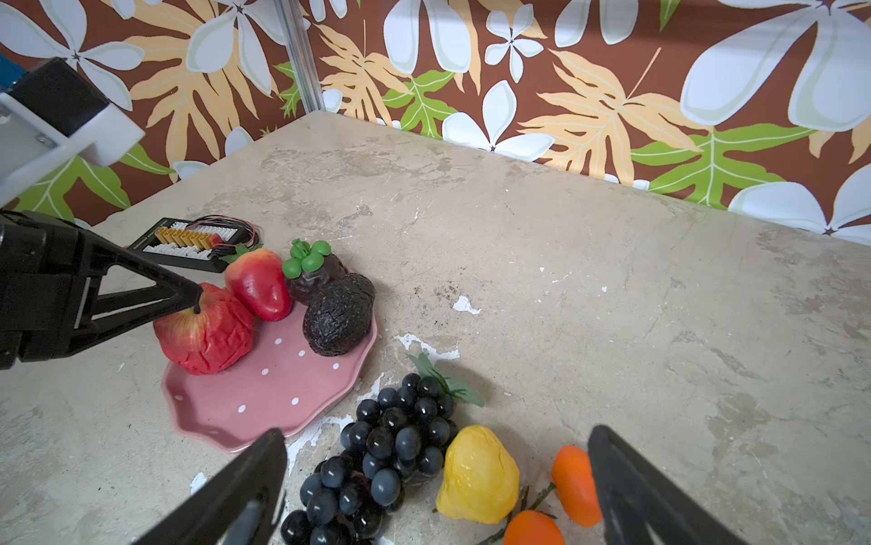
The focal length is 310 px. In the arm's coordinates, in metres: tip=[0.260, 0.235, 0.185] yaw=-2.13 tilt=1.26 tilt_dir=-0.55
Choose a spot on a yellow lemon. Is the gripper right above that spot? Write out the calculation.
Yellow lemon: pixel (478, 476)
Going straight down, the gripper lands at: (444, 537)
Error right in the picture ≈ 0.023 m
Error up in the picture ≈ 0.022 m
Picture right, in the arm's axes = (cos(yaw), sin(yaw)) = (cos(-2.13), sin(-2.13)) = (-0.531, -0.848)
Picture up, in the arm's axes = (-sin(yaw), cos(yaw)) = (0.848, -0.531)
Move = error right · picture right + error up · picture up = 0.023 · (-0.531, -0.848) + 0.022 · (0.848, -0.531) = (0.006, -0.031) m
Goal = tip + move = (0.260, 0.235) + (0.006, -0.031) = (0.266, 0.204) m
Length of the move = √(0.006² + (-0.031)²) = 0.032 m
Lined up (within 0.02 m)? 0.032 ≥ 0.02, so no
